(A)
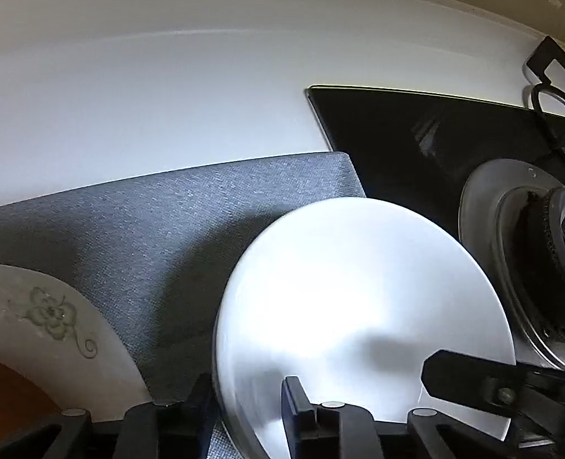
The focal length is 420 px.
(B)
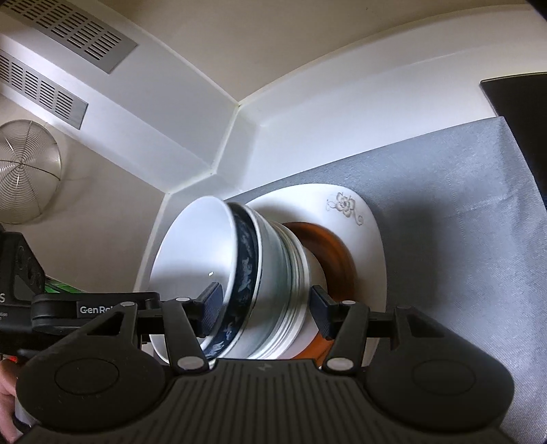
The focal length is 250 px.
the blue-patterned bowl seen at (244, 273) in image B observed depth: 4.7 inches
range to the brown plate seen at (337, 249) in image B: 7.8 inches
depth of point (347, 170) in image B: 9.9 inches
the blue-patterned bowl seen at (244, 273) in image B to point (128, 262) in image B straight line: 13.7 inches
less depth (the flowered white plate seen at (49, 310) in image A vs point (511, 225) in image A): the flowered white plate seen at (49, 310) in image A
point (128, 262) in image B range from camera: 15.1 inches
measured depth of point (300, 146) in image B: 12.9 inches
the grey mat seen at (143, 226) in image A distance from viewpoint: 7.9 inches
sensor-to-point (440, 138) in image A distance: 12.1 inches
